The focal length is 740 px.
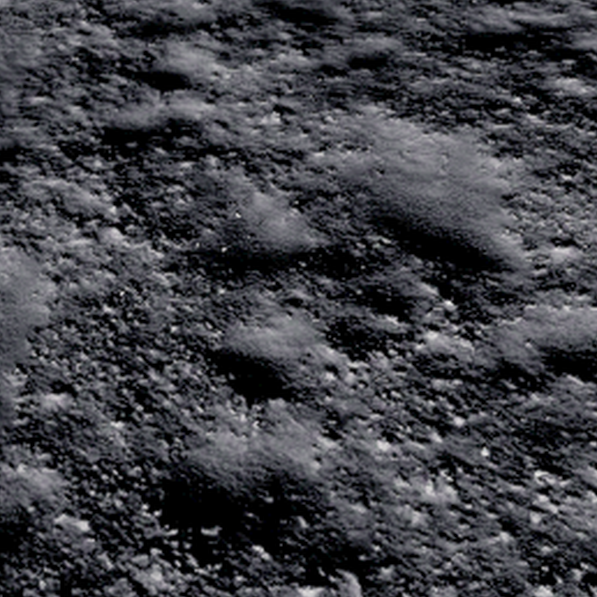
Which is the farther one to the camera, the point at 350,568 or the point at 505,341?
the point at 505,341

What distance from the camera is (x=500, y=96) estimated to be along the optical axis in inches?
292

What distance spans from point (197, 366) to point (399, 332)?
1.56 metres

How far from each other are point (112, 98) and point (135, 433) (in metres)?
4.24

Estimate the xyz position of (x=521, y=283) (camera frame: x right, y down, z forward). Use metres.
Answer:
(1.72, -0.16, 5.97)

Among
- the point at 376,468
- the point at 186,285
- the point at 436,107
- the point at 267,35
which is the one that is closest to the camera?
the point at 376,468

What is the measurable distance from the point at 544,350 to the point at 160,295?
9.87ft

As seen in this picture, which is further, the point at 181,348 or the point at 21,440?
the point at 181,348

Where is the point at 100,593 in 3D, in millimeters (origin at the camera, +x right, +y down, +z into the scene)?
(-1216, 1741, 4732)

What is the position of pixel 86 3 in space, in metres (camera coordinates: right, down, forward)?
(-2.92, -4.07, 9.52)

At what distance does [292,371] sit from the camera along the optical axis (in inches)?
224

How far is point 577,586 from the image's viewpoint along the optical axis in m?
4.61

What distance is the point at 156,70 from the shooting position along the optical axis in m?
8.33

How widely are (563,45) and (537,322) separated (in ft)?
12.3

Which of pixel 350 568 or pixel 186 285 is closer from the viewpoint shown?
pixel 350 568

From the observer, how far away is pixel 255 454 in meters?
5.26

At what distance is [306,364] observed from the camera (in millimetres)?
5712

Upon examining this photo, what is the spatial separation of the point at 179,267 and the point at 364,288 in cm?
160

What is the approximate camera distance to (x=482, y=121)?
23.6ft

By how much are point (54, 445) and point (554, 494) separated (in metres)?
3.35

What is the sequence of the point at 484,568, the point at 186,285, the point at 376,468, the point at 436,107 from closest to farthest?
the point at 484,568 < the point at 376,468 < the point at 186,285 < the point at 436,107

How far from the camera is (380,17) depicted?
857cm

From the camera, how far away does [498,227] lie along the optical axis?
6.33 meters
